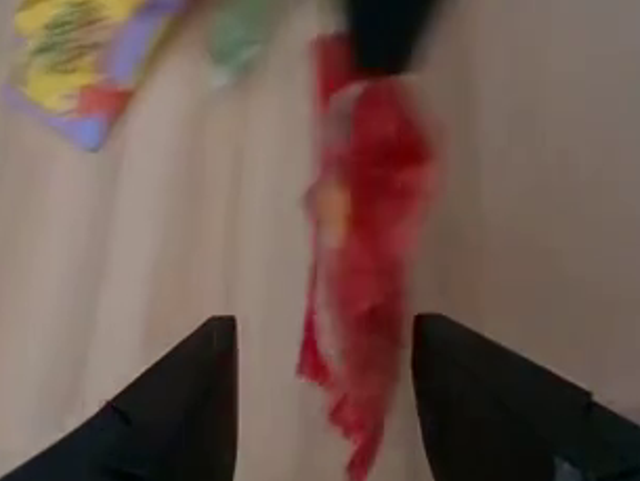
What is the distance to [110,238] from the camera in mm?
261

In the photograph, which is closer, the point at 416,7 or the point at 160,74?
the point at 416,7

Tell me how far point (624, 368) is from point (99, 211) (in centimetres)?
19.3

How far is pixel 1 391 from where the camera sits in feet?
0.818

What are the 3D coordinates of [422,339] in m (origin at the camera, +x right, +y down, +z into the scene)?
(0.015, 0.014, 0.100)

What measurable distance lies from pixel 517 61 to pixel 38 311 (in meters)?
0.198

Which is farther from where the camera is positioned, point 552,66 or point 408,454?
point 552,66

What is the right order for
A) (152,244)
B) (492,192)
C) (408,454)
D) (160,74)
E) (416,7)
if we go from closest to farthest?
1. (416,7)
2. (408,454)
3. (492,192)
4. (152,244)
5. (160,74)

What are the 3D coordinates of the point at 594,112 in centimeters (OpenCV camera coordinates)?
(8.3, -3.9, 21.5)

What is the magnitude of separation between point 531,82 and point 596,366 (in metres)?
0.093

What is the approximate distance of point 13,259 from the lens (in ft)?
0.899

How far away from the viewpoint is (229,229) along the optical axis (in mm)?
243

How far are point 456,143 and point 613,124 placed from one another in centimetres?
4.6

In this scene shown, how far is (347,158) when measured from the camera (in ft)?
0.356

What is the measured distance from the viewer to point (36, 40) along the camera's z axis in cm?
31.4

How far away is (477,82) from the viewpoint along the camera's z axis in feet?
0.765

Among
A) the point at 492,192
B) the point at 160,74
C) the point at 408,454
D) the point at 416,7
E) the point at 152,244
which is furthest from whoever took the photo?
the point at 160,74

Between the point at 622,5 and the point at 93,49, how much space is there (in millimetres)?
210

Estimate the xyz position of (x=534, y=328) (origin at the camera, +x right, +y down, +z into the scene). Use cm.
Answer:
(5.9, 2.4, 19.6)

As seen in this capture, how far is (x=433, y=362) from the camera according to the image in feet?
0.313

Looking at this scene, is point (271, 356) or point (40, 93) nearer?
point (271, 356)

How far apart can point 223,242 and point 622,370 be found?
131mm

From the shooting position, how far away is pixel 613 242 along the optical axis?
0.198 m
